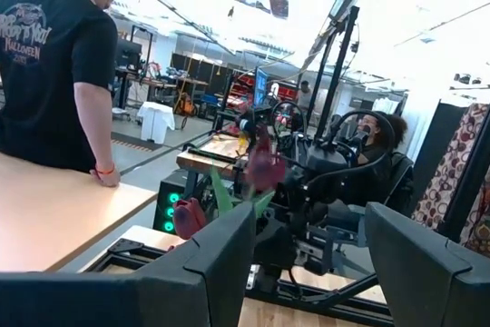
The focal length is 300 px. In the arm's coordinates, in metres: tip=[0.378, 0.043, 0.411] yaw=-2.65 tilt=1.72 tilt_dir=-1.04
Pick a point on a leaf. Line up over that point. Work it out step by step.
Leaf: at (225, 198)
Spot straight below the gripper: below the image
Offset right in the image ≈ -0.079 m
Offset up in the image ≈ 0.319 m
Image right, in the arm's axes = (cos(yaw), sin(yaw)) = (cos(-2.65), sin(-2.65)) = (-0.882, -0.472)
Image up, in the arm's axes = (-sin(yaw), cos(yaw)) = (0.472, -0.882)
Move = offset right * image right + offset up * image up = -0.079 * (-0.882, -0.472) + 0.319 * (0.472, -0.882) = (0.220, -0.244) m
New position = tip + move = (0.378, 0.043) + (0.220, -0.244) = (0.598, -0.201) m
Length of the move = sqrt(0.220^2 + (-0.244)^2) = 0.329 m
Lined up to begin with (within 0.02 m)? 0.329 >= 0.02, so no
